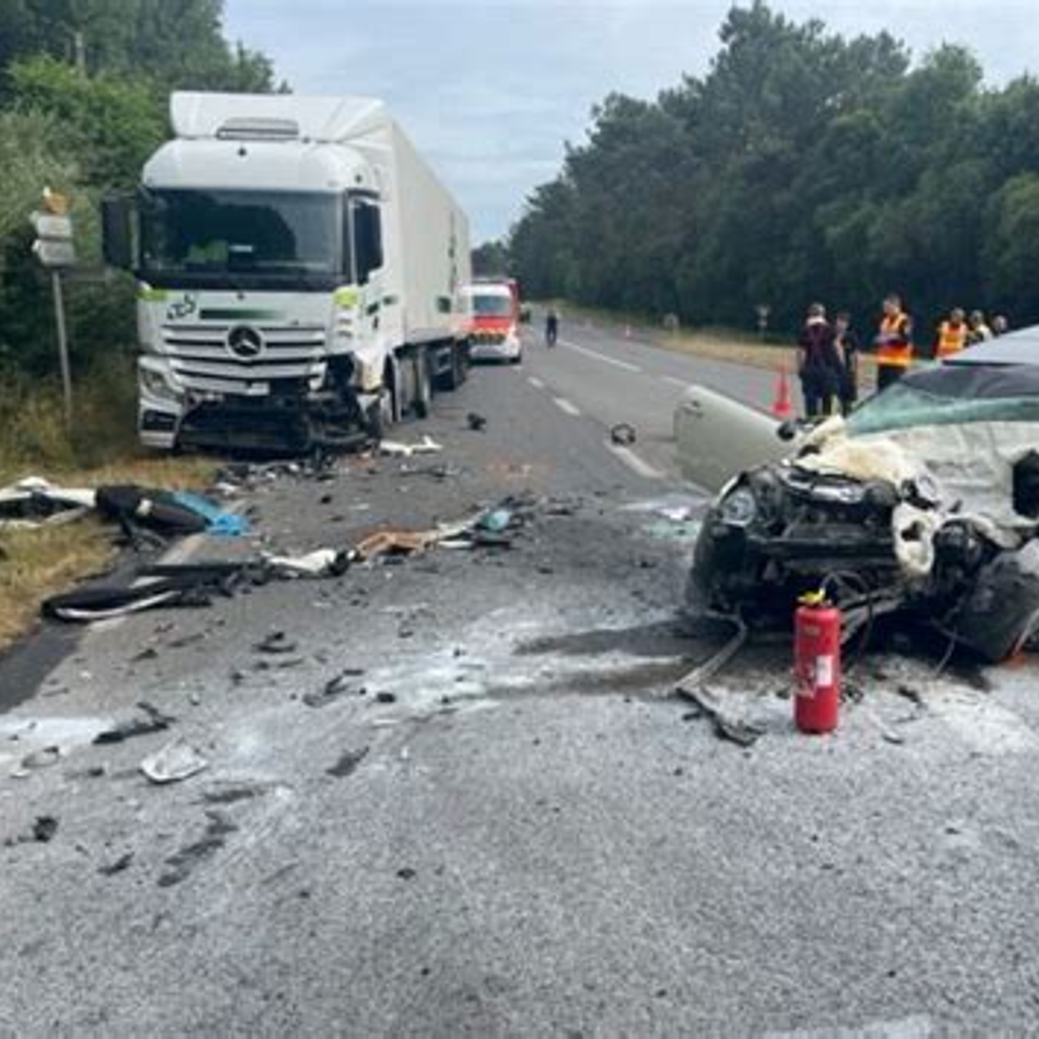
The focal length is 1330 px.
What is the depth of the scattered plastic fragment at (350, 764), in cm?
530.1
